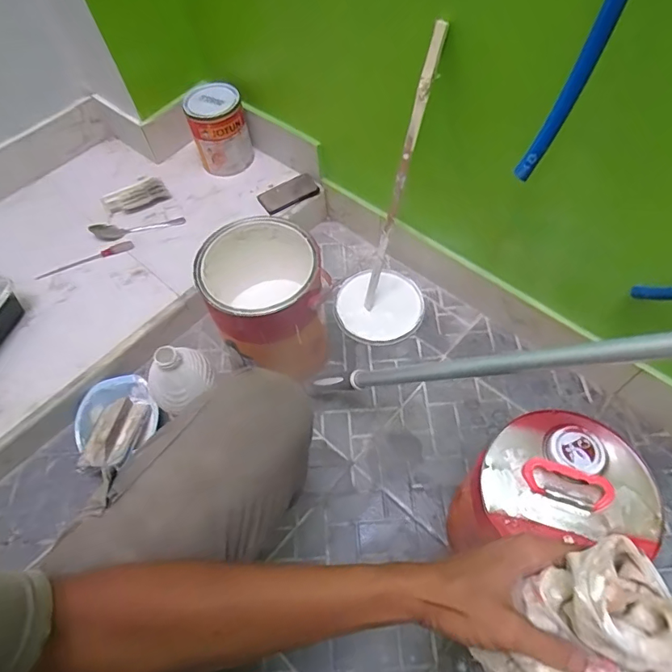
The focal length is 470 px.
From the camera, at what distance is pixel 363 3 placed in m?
0.717

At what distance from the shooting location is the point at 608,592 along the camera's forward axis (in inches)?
11.42

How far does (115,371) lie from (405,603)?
626 mm

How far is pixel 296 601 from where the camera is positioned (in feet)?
1.133

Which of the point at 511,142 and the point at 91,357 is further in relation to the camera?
the point at 91,357

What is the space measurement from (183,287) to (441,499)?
562 millimetres

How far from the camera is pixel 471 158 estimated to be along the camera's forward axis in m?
0.709

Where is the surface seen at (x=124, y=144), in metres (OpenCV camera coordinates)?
(-0.452, -0.410, 1.016)

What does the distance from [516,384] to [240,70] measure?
2.642ft

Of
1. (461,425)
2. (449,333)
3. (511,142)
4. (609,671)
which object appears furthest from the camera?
(449,333)

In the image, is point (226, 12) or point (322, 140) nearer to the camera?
point (226, 12)

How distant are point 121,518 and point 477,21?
638 millimetres

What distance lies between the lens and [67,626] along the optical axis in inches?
12.64

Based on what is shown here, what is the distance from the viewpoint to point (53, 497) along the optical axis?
0.729 meters

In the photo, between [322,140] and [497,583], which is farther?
[322,140]

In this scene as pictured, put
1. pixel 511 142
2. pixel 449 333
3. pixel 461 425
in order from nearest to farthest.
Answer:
1. pixel 511 142
2. pixel 461 425
3. pixel 449 333

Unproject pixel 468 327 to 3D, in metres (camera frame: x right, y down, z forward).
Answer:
(0.240, -0.015, 0.864)

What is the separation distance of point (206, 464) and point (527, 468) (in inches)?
12.80

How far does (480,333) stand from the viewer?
84.3 centimetres

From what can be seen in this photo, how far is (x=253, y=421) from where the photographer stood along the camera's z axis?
0.399 meters

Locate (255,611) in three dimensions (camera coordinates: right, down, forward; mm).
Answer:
(-58, 198, 341)

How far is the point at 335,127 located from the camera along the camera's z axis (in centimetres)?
110.2

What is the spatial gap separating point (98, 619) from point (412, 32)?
913mm
